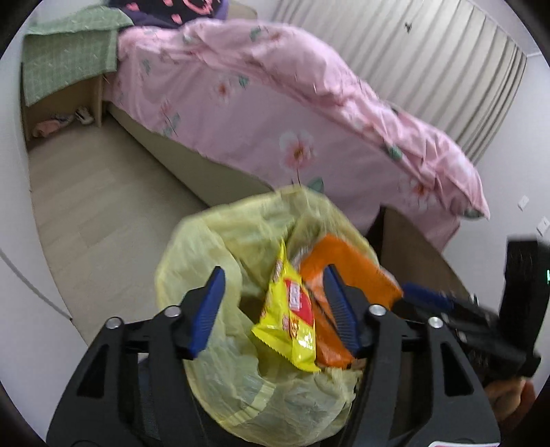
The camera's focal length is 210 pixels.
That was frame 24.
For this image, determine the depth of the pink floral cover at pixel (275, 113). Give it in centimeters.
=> ~50.1 cm
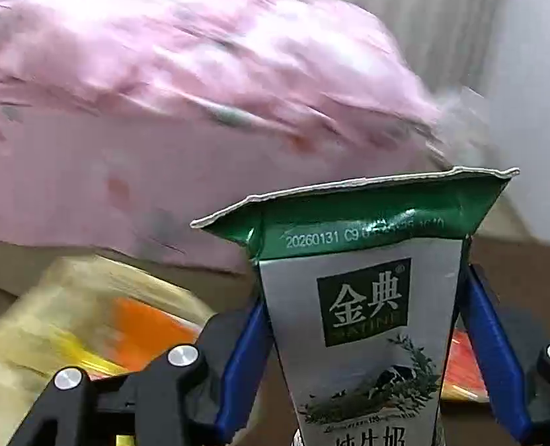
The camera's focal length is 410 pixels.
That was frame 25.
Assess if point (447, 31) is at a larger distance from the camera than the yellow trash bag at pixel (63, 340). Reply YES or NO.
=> YES
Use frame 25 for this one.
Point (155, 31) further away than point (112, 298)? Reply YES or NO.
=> YES
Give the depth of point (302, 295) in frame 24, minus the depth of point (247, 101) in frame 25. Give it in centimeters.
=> -35.7 cm
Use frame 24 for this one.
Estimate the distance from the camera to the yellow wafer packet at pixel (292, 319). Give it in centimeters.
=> ~15.7 cm
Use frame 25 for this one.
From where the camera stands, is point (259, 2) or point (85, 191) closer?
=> point (85, 191)
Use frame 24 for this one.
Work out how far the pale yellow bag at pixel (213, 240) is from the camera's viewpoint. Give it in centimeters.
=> ~14.8 cm
